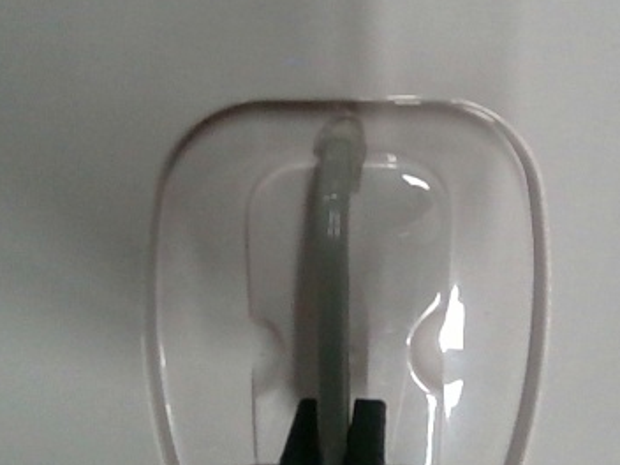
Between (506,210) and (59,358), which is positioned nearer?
(506,210)

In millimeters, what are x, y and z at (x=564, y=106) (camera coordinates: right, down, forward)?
(67, -33, 173)

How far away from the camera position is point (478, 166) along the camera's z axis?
0.591 ft

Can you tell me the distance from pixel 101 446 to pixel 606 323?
15.5cm

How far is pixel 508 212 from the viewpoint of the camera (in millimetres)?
184

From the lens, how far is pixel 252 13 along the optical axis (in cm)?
16.8

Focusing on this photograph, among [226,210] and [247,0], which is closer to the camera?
[247,0]

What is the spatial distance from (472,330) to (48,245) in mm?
121

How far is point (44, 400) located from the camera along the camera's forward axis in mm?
210

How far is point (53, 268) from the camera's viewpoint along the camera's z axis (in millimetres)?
197

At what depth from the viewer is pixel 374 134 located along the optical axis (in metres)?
0.18

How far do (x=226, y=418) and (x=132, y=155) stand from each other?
81 millimetres

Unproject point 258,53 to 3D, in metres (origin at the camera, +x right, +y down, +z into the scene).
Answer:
(-0.013, -0.045, 0.172)

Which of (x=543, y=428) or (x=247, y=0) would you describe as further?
(x=543, y=428)

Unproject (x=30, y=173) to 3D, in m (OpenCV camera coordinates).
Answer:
(-0.073, -0.016, 0.188)

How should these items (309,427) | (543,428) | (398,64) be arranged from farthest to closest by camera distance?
(543,428) > (398,64) > (309,427)

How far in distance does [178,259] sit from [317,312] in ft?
0.14

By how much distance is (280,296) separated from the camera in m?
0.19

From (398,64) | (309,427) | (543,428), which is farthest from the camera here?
(543,428)

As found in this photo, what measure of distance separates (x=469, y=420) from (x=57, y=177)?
135mm

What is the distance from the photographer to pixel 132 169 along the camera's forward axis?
0.18 m

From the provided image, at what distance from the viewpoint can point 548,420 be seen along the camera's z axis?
7.93 inches

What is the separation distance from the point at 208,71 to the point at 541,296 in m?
0.11
